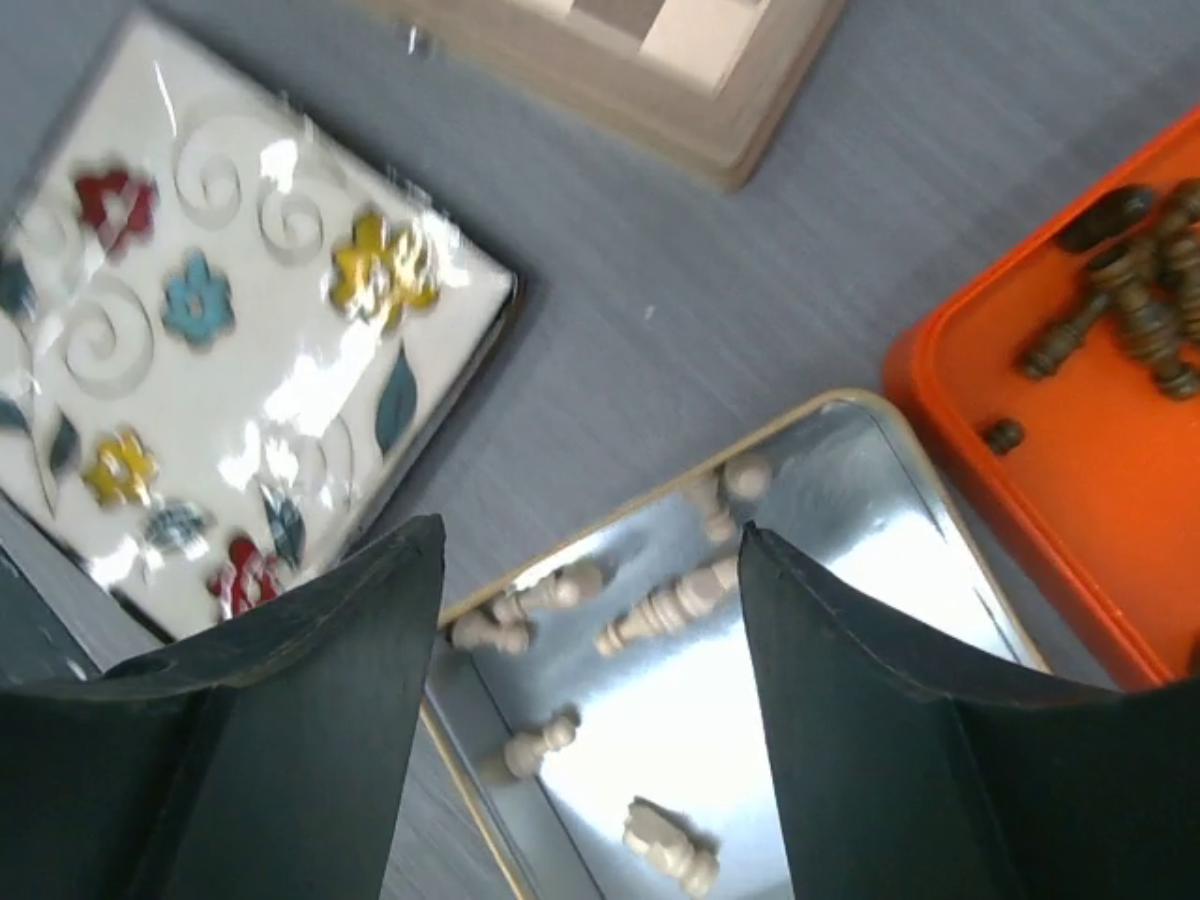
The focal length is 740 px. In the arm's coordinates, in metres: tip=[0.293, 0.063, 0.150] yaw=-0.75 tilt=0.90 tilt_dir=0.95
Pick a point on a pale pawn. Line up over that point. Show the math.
Pale pawn: at (694, 595)
Going straight down, the gripper lands at: (642, 505)
Offset right in the picture ≈ 0.018 m
Offset up in the picture ≈ -0.032 m
Picture right, in the arm's axes = (cos(yaw), sin(yaw)) = (cos(-0.75), sin(-0.75)) = (0.732, -0.682)
Picture up, in the arm's axes = (-sin(yaw), cos(yaw)) = (0.682, 0.732)
Move = offset right × picture right + offset up × picture up = 0.018 × (0.732, -0.682) + (-0.032) × (0.682, 0.732) = (-0.009, -0.036) m
New position = tip + move = (0.293, 0.063) + (-0.009, -0.036) = (0.284, 0.027) m
Distance to move = √((-0.009)² + (-0.036)²) = 0.037 m
Lined up before moving (within 0.02 m)? 0.037 ≥ 0.02, so no
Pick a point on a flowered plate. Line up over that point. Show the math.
Flowered plate: at (239, 323)
Going straight down, the gripper lands at: (642, 505)
Offset right in the picture ≈ -0.172 m
Offset up in the picture ≈ 0.072 m
Picture right, in the arm's axes = (cos(yaw), sin(yaw)) = (cos(-0.75), sin(-0.75)) = (0.732, -0.682)
Picture up, in the arm's axes = (-sin(yaw), cos(yaw)) = (0.682, 0.732)
Move = offset right × picture right + offset up × picture up = -0.172 × (0.732, -0.682) + 0.072 × (0.682, 0.732) = (-0.077, 0.170) m
New position = tip + move = (0.293, 0.063) + (-0.077, 0.170) = (0.216, 0.233) m
Distance to move = √((-0.077)² + 0.170²) = 0.187 m
Lined up before moving (within 0.02 m)? 0.187 ≥ 0.02, so no
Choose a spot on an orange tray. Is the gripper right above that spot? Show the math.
Orange tray: at (1094, 505)
Going straight down, the gripper lands at: (642, 505)
Offset right in the picture ≈ 0.156 m
Offset up in the picture ≈ 0.001 m
Picture right, in the arm's axes = (cos(yaw), sin(yaw)) = (cos(-0.75), sin(-0.75)) = (0.732, -0.682)
Picture up, in the arm's axes = (-sin(yaw), cos(yaw)) = (0.682, 0.732)
Move = offset right × picture right + offset up × picture up = 0.156 × (0.732, -0.682) + 0.001 × (0.682, 0.732) = (0.115, -0.106) m
New position = tip + move = (0.293, 0.063) + (0.115, -0.106) = (0.408, -0.043) m
Distance to move = √(0.115² + (-0.106)²) = 0.156 m
Lined up (within 0.02 m)? 0.156 ≥ 0.02, so no
